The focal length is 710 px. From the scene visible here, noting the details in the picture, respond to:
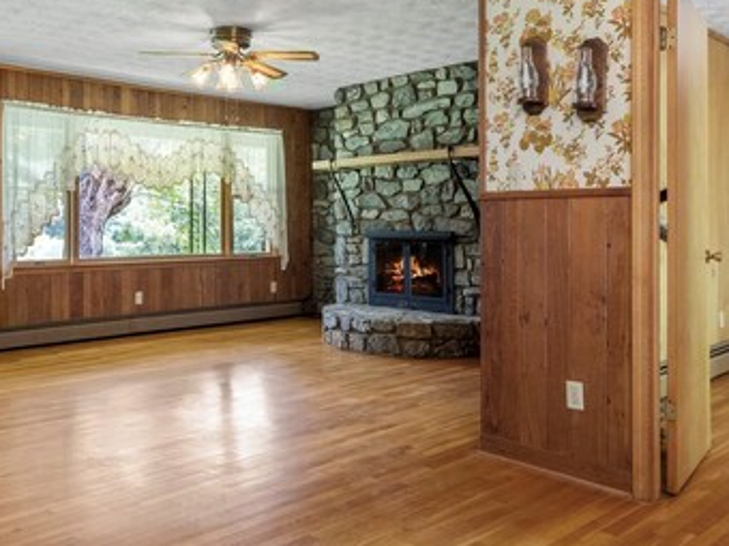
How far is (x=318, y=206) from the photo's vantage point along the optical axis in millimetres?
8280

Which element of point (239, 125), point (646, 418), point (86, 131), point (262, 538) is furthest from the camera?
point (239, 125)

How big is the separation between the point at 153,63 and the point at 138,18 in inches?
51.4

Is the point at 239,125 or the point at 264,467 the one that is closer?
the point at 264,467

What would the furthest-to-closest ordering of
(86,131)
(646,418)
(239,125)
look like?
(239,125)
(86,131)
(646,418)

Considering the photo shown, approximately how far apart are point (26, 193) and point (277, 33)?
2707mm

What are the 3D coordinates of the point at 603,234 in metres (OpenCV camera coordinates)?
(0.96, -0.17, 3.03)

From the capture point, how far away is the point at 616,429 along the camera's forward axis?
3.06 metres

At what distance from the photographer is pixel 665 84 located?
2.94 metres

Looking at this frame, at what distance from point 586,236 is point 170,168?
487cm

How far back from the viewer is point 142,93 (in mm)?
6664

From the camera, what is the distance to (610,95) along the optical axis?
2961mm

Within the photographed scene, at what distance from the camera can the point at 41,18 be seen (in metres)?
4.36

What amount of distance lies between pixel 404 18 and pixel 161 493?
3377 mm

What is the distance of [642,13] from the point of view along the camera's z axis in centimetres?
286

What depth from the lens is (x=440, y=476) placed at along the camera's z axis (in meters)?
3.17

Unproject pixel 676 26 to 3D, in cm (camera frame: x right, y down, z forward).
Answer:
(126, -102, 297)

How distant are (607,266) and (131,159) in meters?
4.91

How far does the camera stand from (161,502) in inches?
110

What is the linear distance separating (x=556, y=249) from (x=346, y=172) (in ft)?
14.6

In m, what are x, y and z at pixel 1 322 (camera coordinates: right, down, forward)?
(-3.14, 0.43, 5.86)

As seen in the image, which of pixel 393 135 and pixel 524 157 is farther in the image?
pixel 393 135
